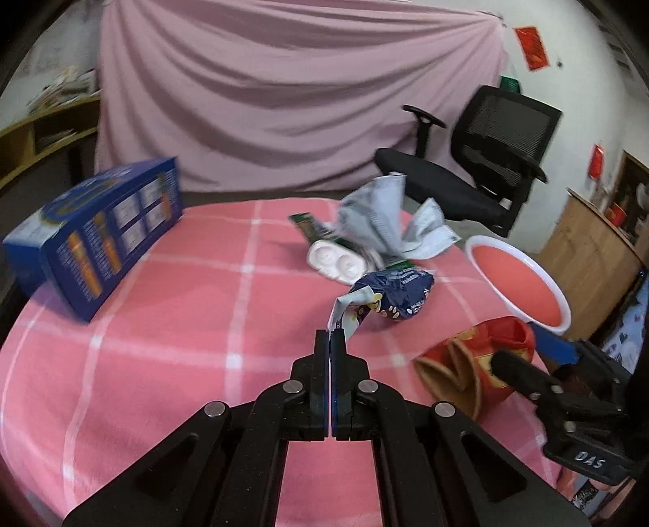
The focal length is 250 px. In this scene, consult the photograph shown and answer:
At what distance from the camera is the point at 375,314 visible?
195 mm

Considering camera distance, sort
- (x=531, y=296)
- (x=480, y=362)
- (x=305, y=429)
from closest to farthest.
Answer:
(x=305, y=429) → (x=480, y=362) → (x=531, y=296)

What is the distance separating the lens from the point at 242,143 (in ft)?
2.82

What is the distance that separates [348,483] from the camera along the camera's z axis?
95 millimetres

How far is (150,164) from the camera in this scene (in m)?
0.20

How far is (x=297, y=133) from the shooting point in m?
0.89

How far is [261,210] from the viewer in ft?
1.06

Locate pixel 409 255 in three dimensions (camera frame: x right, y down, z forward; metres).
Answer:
(0.083, -0.019, 0.237)

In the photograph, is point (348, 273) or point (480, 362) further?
point (348, 273)

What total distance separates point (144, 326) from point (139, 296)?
34mm

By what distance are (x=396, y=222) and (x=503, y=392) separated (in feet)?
0.54

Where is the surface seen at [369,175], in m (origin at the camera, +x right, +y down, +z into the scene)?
(0.202, -0.451, 1.070)

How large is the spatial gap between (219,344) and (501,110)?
3.893ft

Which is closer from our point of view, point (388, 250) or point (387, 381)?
point (387, 381)

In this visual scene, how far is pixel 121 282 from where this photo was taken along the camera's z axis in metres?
0.16

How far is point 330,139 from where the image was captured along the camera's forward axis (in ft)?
3.07

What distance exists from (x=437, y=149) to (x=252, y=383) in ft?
4.16
